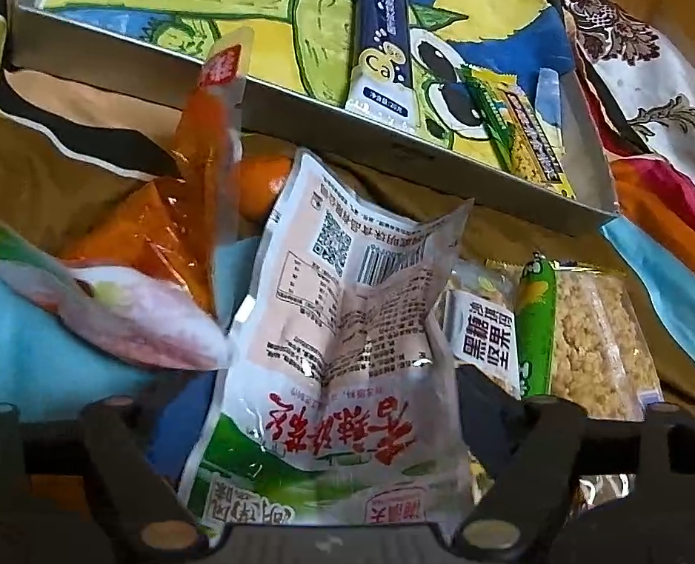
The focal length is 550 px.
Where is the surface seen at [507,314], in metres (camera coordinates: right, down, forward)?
(0.062, 0.013, 0.207)

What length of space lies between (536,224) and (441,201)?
76mm

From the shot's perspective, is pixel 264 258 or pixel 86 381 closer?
pixel 86 381

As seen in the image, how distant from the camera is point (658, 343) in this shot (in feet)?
0.996

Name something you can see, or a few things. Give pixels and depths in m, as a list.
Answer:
- white-green pouch (335, 364): 0.181 m
- yellow-green bar (519, 128): 0.332 m
- navy stick (383, 40): 0.289 m

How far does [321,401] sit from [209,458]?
0.139 ft

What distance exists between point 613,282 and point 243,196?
19.7 centimetres

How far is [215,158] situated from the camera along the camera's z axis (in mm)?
158

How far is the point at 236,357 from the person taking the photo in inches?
6.46

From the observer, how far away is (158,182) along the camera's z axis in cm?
16.9

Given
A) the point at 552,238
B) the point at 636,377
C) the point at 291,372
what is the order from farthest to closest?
the point at 552,238
the point at 636,377
the point at 291,372

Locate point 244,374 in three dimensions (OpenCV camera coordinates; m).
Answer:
(-0.031, 0.029, 0.164)

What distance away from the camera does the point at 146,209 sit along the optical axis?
161mm

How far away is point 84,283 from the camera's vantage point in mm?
122

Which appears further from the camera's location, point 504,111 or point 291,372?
point 504,111

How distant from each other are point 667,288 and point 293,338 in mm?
288

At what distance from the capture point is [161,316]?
135 millimetres

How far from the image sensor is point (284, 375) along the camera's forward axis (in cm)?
17.2
